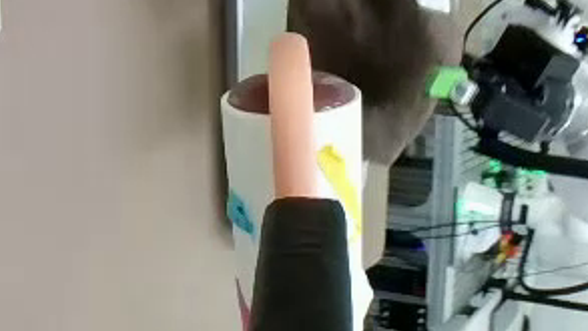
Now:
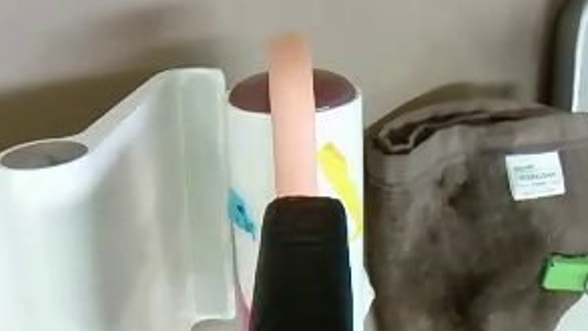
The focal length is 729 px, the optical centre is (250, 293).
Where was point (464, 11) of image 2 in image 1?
out of view
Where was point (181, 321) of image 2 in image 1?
out of view
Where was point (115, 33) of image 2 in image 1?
out of view
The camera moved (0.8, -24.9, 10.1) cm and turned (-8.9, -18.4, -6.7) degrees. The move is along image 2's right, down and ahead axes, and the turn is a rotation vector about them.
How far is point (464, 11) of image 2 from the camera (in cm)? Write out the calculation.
Match in image 1: out of view, so can't triangulate
Depth ≈ 35.5 cm
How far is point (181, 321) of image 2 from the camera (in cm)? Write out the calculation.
Match in image 1: out of view, so can't triangulate
Depth ≈ 26.8 cm
